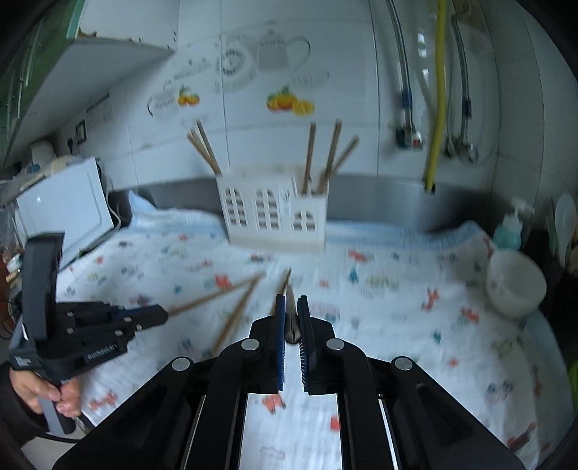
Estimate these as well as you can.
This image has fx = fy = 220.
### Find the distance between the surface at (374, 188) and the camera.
16.9 in

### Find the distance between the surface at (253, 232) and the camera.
15.9 in

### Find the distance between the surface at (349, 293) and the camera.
12.0 in

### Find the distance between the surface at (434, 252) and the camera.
14.6 in

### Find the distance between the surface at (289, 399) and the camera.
7.1 in

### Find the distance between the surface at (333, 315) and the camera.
10.8 in

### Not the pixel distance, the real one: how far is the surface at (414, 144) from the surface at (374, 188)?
5.2 in

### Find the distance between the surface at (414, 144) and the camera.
12.7 in

